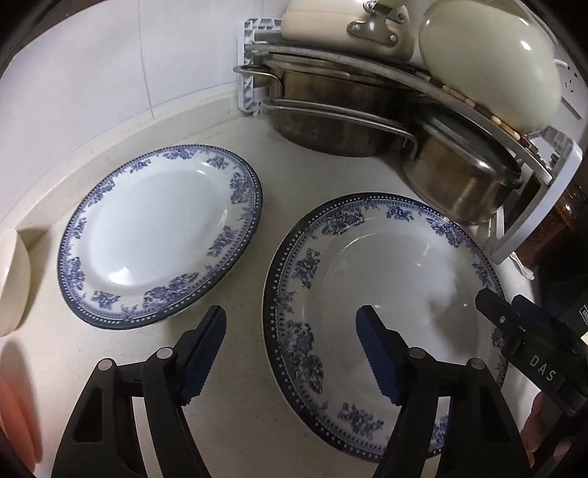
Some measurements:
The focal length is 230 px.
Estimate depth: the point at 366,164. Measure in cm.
approximately 25.0 centimeters
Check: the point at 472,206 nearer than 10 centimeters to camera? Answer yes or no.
no
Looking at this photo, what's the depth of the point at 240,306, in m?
approximately 0.141 meters
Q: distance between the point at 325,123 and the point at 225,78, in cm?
approximately 18.0 centimeters
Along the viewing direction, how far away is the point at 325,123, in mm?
approximately 218 millimeters
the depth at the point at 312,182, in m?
approximately 0.219 meters
